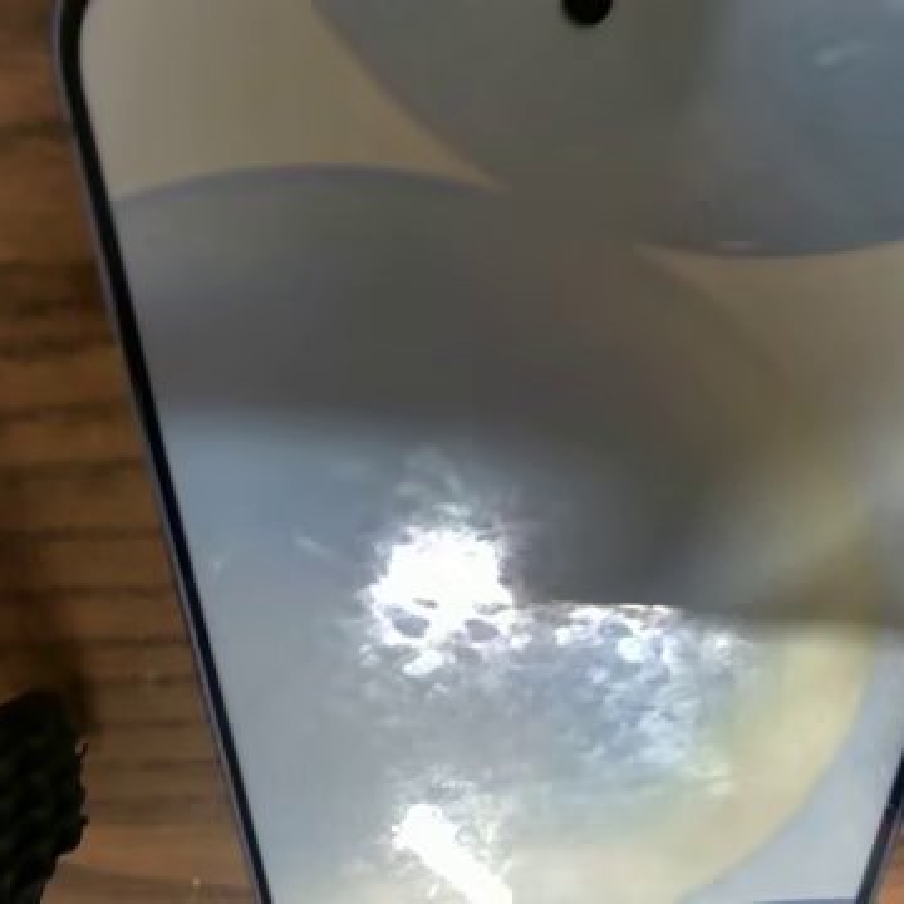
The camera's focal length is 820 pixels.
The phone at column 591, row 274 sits 5.7 cm from the gripper's fingertips.
